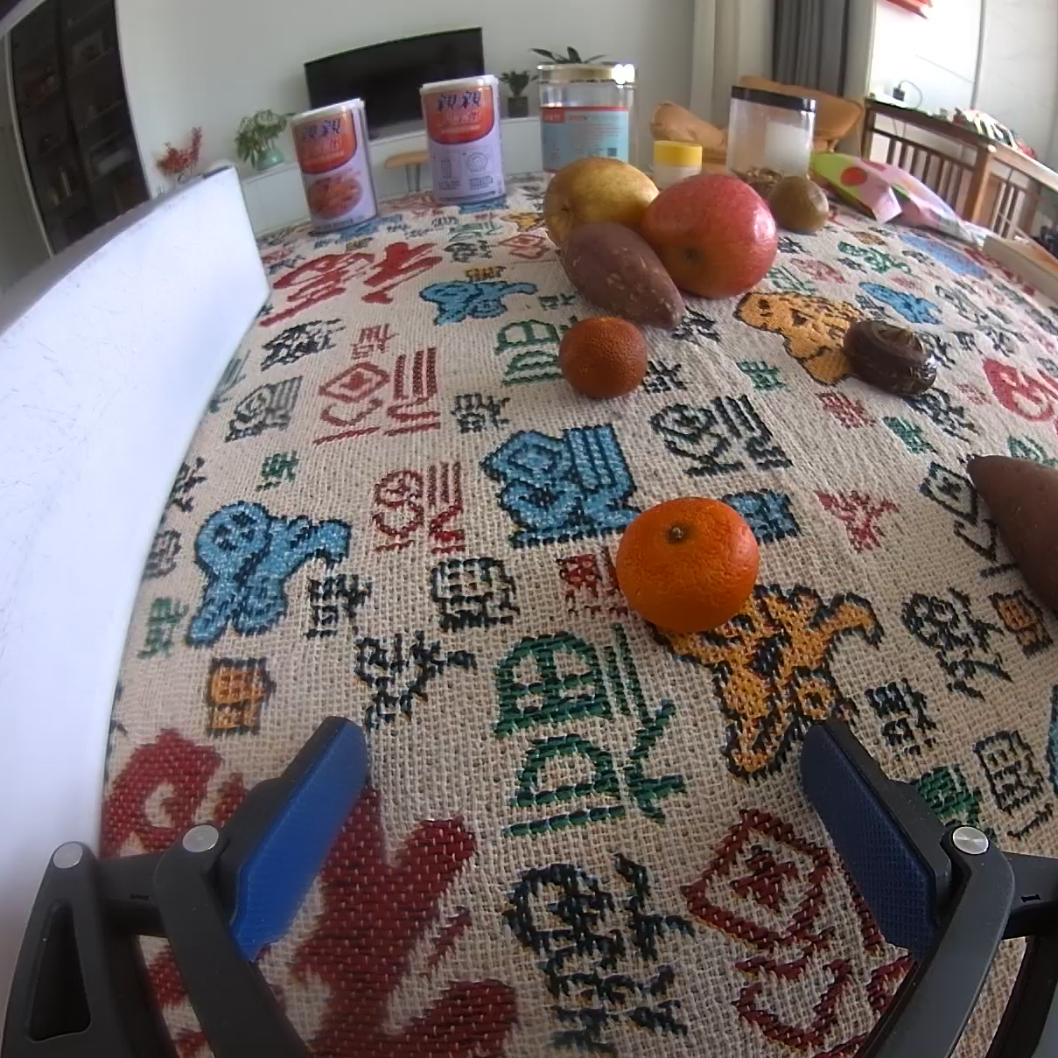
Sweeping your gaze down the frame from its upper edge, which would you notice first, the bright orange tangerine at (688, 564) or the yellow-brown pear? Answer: the yellow-brown pear
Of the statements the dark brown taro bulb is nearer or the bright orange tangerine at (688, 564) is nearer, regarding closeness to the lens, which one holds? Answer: the bright orange tangerine is nearer
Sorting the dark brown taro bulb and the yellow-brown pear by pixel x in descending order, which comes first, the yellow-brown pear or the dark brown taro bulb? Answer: the dark brown taro bulb
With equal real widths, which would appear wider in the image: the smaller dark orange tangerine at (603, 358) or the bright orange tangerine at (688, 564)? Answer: the bright orange tangerine
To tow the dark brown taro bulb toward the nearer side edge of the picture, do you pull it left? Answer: no
